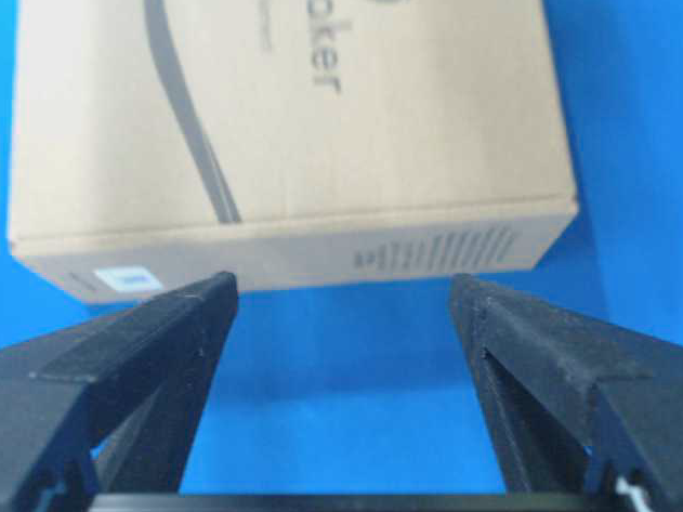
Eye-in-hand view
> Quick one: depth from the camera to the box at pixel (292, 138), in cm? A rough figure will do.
26 cm
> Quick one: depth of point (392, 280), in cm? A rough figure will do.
32 cm
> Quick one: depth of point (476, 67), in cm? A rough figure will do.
27 cm
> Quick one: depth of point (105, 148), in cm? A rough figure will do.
27 cm
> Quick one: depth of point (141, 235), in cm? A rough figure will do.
26 cm
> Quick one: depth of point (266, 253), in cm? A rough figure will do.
28 cm
